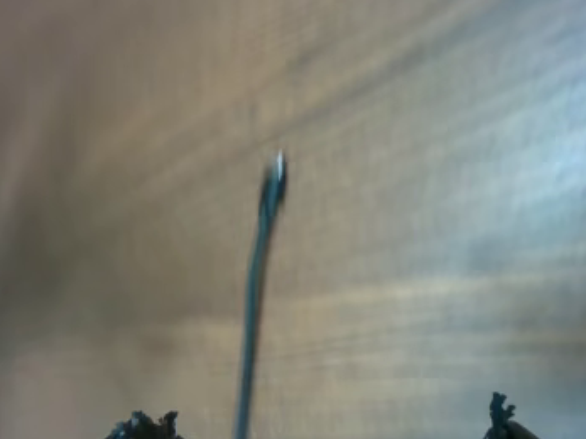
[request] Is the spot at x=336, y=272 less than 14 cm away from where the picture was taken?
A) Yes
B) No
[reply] B
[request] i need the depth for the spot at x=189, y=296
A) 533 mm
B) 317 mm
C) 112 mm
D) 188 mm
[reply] B
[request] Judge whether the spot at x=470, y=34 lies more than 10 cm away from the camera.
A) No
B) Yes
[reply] B
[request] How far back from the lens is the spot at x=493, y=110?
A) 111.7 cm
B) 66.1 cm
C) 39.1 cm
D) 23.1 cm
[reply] D
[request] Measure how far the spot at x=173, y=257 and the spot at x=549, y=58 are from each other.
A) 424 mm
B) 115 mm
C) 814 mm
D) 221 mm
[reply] D
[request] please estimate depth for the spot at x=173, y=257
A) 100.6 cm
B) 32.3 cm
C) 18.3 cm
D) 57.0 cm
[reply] B
